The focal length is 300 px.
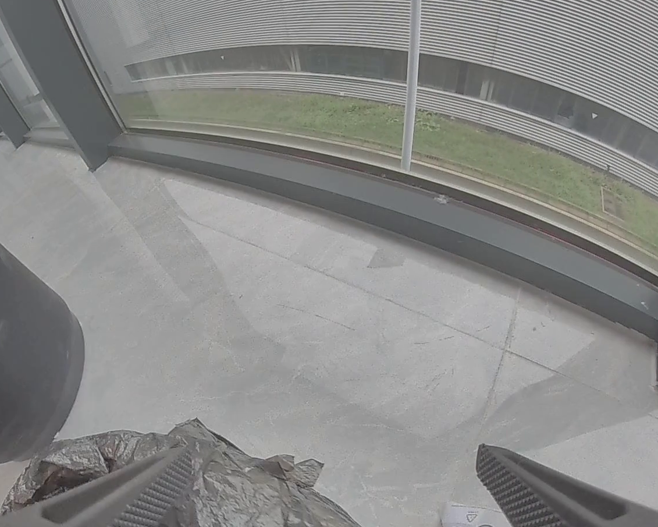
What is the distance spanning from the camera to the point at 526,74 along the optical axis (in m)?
0.297

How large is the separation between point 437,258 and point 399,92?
0.813 ft

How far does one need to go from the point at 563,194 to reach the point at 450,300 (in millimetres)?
230

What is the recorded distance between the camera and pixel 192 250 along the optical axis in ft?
1.671

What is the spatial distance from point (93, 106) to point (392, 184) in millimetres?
895

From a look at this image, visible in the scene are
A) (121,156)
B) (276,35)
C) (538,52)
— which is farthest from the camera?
(121,156)

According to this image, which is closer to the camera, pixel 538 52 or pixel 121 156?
pixel 538 52

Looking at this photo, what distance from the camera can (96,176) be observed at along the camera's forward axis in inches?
30.01

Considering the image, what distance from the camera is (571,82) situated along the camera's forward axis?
0.889 ft

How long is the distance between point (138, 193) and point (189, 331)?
0.447 meters

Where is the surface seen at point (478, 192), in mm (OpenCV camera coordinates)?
(233, -115, 446)

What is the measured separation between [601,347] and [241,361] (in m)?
0.501

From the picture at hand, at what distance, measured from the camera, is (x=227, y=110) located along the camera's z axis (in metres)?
0.591

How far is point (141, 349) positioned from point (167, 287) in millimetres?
111

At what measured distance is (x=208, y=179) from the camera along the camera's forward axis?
2.101ft

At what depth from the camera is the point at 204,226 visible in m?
0.545

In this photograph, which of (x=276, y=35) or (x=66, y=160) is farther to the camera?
(x=66, y=160)

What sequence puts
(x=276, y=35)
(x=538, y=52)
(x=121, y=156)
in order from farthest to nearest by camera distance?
(x=121, y=156) → (x=276, y=35) → (x=538, y=52)

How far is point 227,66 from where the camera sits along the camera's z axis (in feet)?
1.657

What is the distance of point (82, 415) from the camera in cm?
33.5

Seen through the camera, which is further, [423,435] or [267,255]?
[267,255]

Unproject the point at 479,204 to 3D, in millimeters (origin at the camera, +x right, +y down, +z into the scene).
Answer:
(235, -96, 447)

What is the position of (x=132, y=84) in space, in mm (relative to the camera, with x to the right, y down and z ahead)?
(-511, -485, 662)
